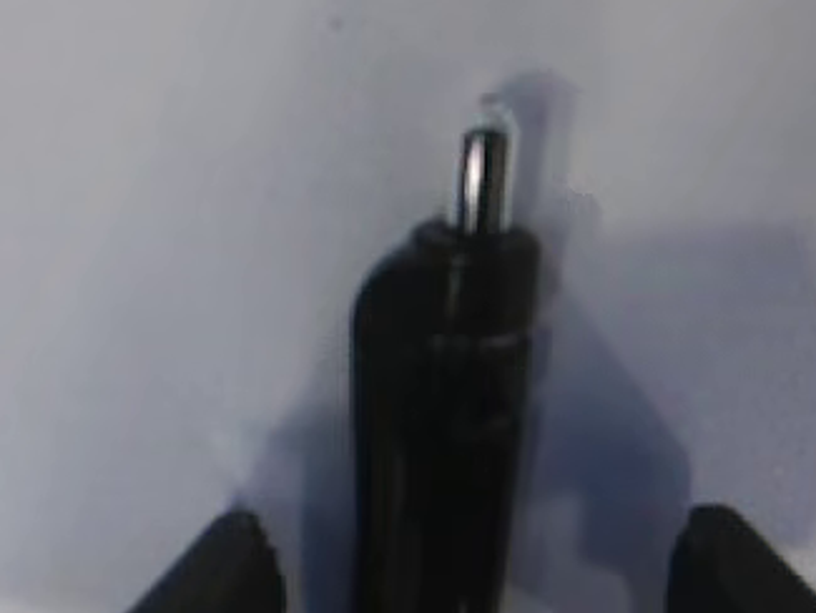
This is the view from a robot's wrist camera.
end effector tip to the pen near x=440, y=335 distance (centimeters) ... 2.8
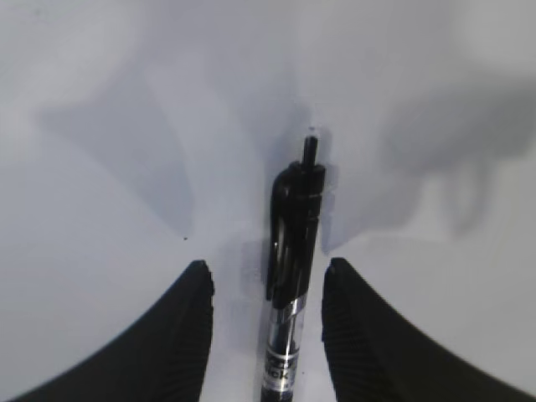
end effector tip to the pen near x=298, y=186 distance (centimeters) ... 2.7
